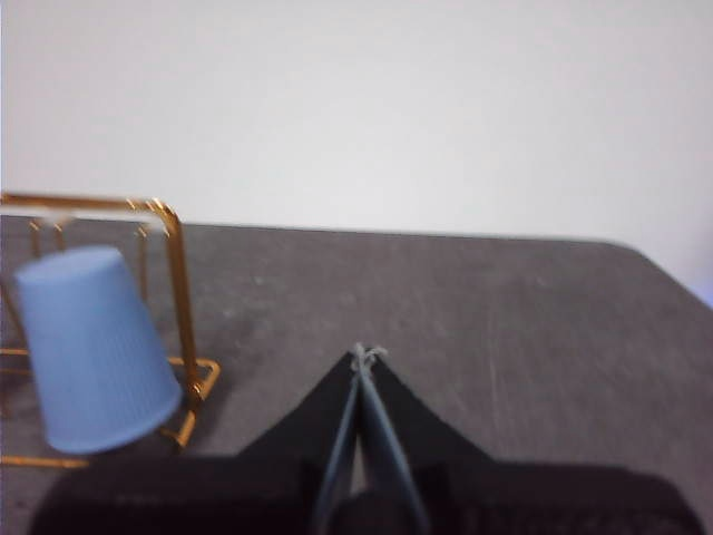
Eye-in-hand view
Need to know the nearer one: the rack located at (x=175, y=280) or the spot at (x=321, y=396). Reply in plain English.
That would be the spot at (x=321, y=396).
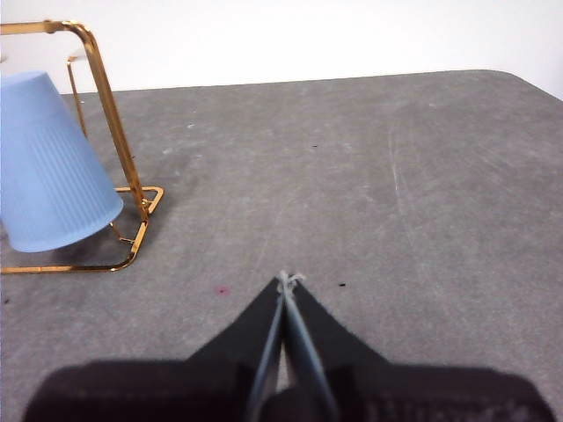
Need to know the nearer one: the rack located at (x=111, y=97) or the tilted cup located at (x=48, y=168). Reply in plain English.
That would be the tilted cup.
